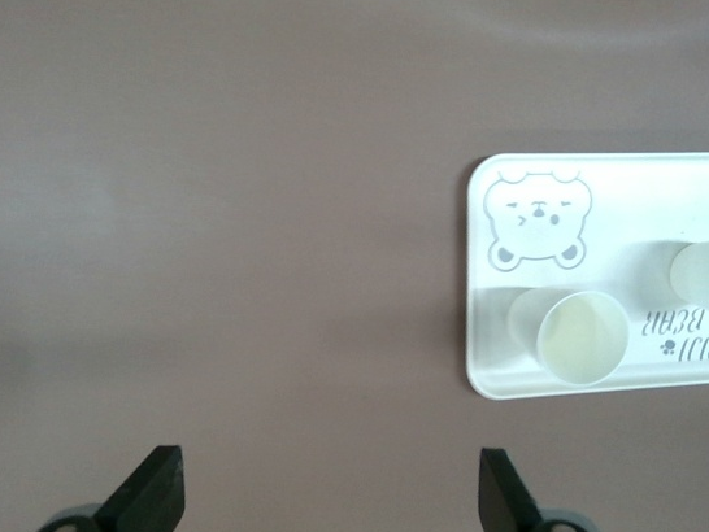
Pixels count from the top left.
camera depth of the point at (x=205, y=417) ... 44.0 centimetres
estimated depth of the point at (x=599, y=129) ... 45.6 centimetres
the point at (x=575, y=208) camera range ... 45.7 centimetres
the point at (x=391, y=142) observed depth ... 43.6 centimetres
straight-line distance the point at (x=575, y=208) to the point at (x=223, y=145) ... 31.6 centimetres
